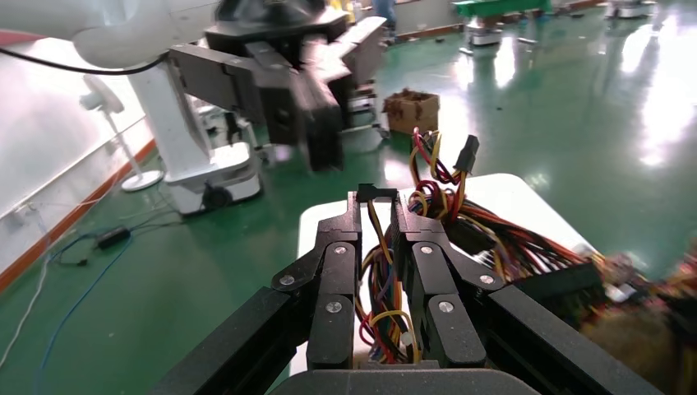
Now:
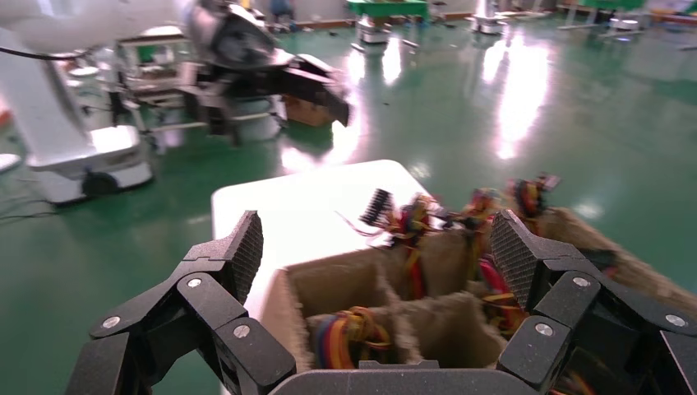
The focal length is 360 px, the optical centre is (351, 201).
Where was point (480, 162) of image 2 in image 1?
[622, 172]
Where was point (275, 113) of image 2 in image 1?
[378, 125]
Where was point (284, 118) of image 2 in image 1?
[387, 129]
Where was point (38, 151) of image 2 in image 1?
[171, 169]
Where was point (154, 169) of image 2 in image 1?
[263, 183]
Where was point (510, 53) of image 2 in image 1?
[660, 37]
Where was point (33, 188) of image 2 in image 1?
[168, 201]
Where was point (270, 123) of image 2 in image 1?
[372, 135]
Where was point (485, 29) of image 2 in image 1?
[624, 13]
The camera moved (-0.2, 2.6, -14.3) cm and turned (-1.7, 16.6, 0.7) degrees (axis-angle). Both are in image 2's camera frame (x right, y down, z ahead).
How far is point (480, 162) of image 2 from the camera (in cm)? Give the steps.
In image 1: (622, 172)
Lens distortion: small
With the camera's turn undone = (622, 172) rotated by (1.7, -16.6, -0.7) degrees = (485, 164)
Shift in x = 485 - 480 = 5 px, too small to triangulate
Depth by eye ≈ 272.7 cm
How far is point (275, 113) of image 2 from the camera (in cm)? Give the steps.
In image 1: (378, 125)
Lens distortion: small
With the camera's turn undone = (378, 125) rotated by (1.7, -16.6, -0.7) degrees = (271, 112)
Shift in x = 271 - 275 = -4 px, too small to triangulate
Depth by eye ≈ 320.1 cm
